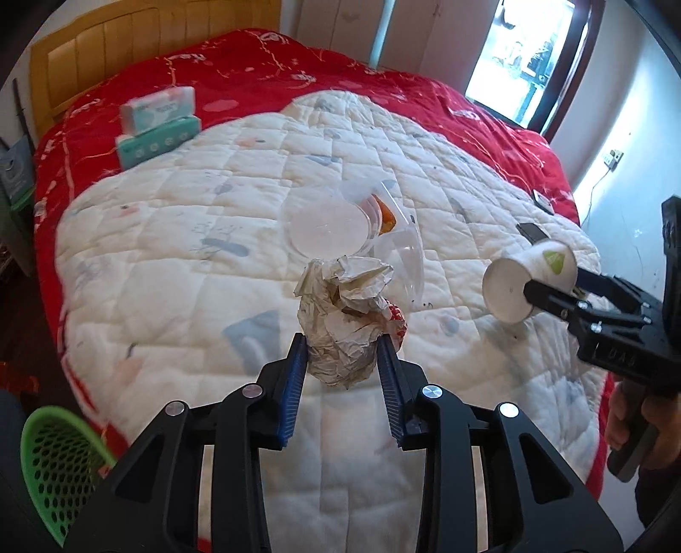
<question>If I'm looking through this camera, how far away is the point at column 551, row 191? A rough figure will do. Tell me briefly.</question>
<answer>Around 54 cm.</answer>
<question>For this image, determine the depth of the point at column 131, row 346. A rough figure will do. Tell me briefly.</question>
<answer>Depth: 14 cm.</answer>
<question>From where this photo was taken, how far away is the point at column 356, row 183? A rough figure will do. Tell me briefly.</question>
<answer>33 cm or so.</answer>
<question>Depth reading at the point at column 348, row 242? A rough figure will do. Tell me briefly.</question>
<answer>25 cm, roughly.</answer>
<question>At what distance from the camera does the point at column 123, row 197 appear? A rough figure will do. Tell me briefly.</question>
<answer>Estimated at 23 cm.</answer>
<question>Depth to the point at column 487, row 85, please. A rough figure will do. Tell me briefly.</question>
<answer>152 cm or so.</answer>
